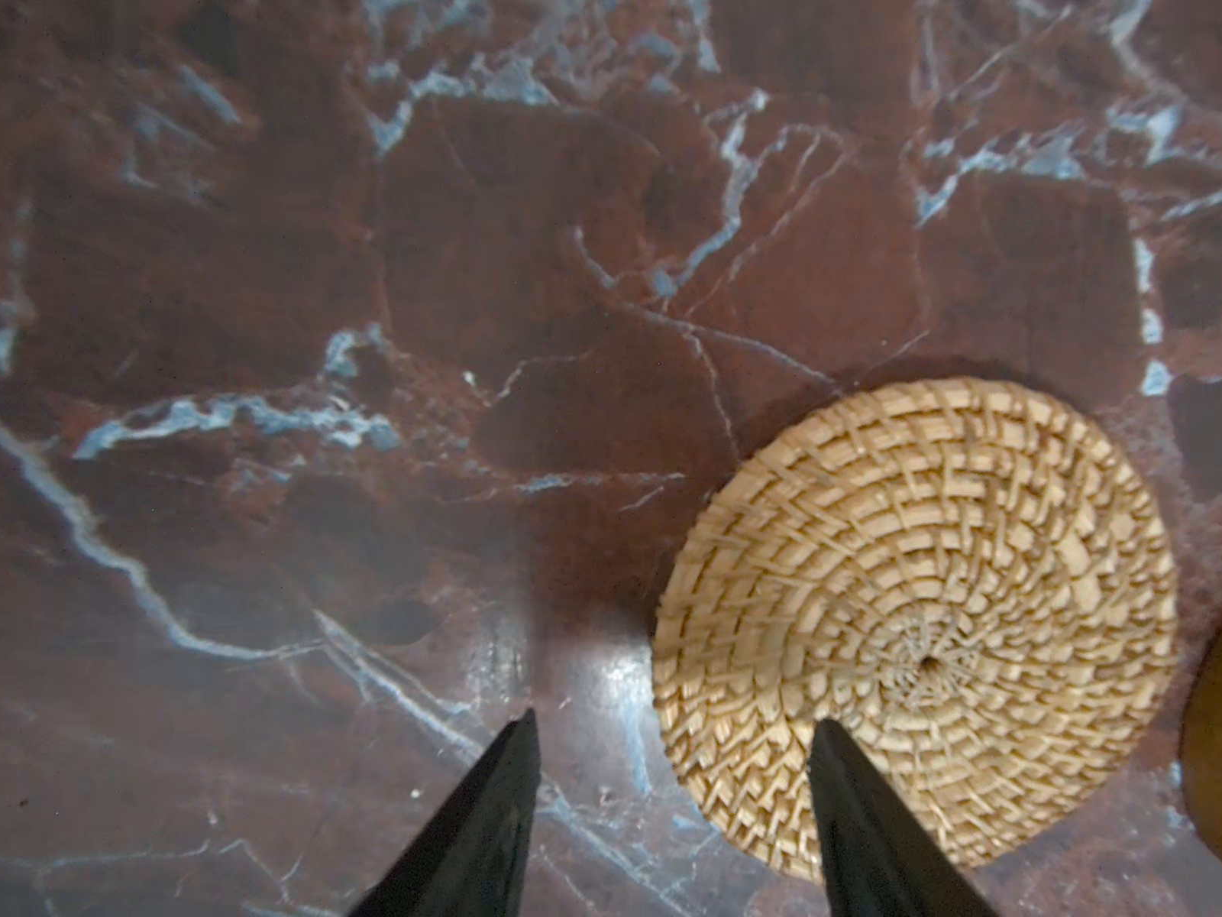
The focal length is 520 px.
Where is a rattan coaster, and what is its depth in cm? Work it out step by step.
Location: (923, 578)
Endpoints: (653, 649), (1174, 604)
Size in pixels = sqrt((1174 - 653)^2 + (649 - 604)^2) = 523 px
Actual size ≈ 10.2 cm
Depth = focal length * actual size / size in pixels = 520 * 10.2 / 523 = 10.1 cm
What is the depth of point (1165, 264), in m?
0.09
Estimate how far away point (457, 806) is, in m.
0.07
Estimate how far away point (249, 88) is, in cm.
7.9
